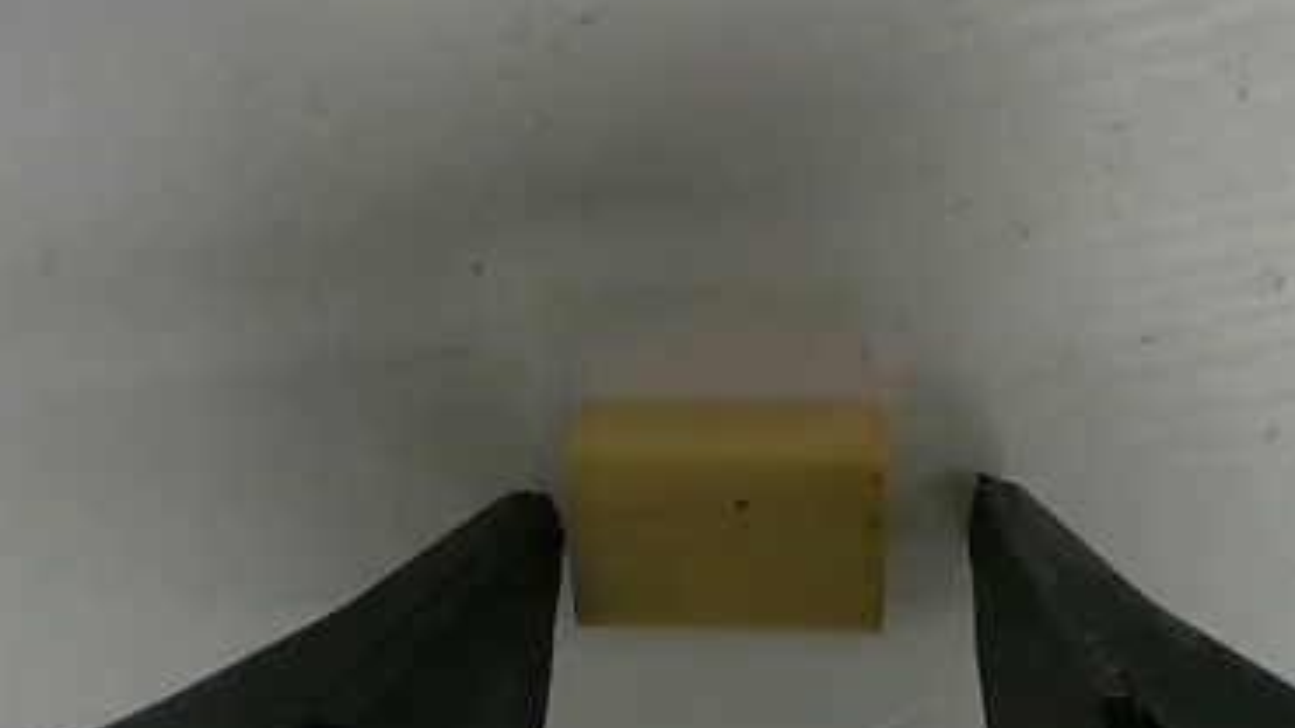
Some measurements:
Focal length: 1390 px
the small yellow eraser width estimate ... 0.032 metres.
